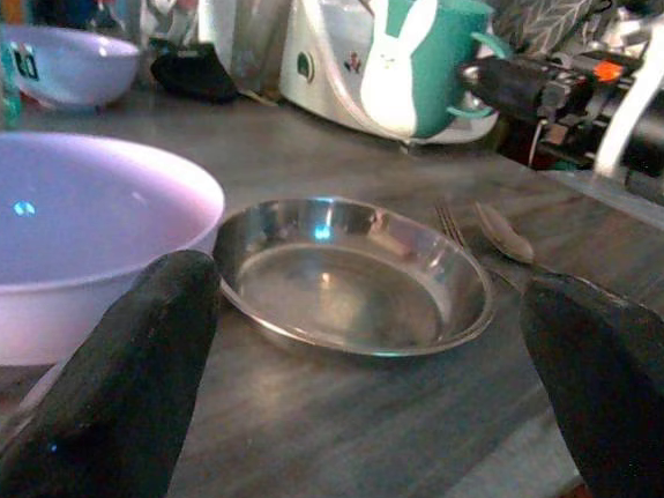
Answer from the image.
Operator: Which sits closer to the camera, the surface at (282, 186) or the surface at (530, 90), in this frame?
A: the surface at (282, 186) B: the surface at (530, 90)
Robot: B
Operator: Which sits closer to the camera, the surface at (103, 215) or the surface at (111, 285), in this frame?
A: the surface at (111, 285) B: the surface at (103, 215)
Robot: A
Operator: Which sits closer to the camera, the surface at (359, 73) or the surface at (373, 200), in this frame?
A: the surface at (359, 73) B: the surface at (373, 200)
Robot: B
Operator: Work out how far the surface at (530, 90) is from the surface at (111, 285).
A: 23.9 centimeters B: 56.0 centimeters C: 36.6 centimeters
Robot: A
